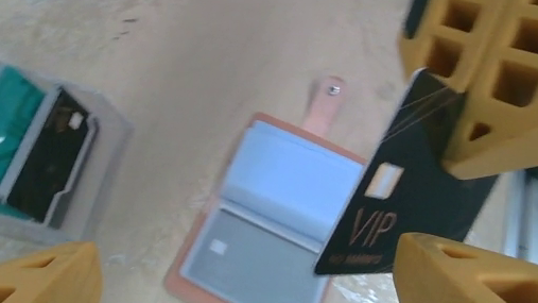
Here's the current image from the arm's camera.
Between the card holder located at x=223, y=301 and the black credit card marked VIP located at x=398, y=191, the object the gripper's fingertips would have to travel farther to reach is the card holder.
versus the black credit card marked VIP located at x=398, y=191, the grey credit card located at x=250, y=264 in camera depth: farther
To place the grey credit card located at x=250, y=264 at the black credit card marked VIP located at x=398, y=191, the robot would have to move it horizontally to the right in the image.
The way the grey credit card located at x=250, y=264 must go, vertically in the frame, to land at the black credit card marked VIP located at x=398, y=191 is up.
